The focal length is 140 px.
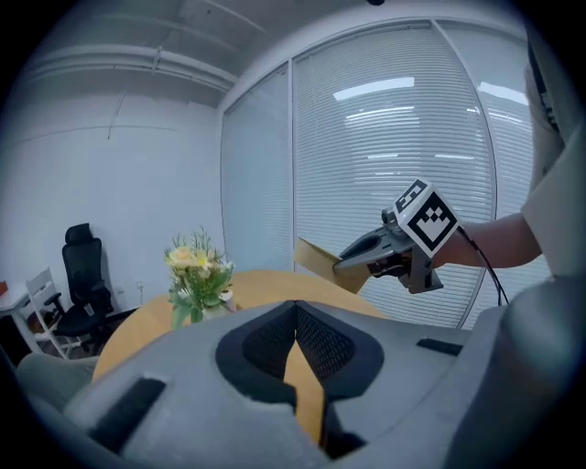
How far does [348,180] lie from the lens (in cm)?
68.5

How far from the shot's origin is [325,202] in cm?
78.3

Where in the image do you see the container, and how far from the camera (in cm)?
[316,262], 22.7 cm

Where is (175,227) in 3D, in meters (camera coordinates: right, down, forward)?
(-1.428, -0.064, 1.365)

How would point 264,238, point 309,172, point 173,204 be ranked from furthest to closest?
point 173,204 > point 264,238 > point 309,172

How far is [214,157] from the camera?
1.500 metres

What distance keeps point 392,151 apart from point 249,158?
1120 mm

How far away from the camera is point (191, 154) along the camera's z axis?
1.359 m

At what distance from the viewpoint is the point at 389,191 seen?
1.872ft

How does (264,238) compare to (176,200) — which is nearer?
(264,238)

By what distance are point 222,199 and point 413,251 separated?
1798mm

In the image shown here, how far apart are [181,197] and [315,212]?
1.609 meters

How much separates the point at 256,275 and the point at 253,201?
675 mm

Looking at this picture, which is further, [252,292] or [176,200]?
[176,200]

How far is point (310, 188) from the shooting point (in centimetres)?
82.7

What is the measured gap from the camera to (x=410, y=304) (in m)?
0.551

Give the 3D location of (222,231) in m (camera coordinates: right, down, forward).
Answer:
(-0.917, -0.022, 1.669)

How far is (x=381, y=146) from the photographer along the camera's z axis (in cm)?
54.9
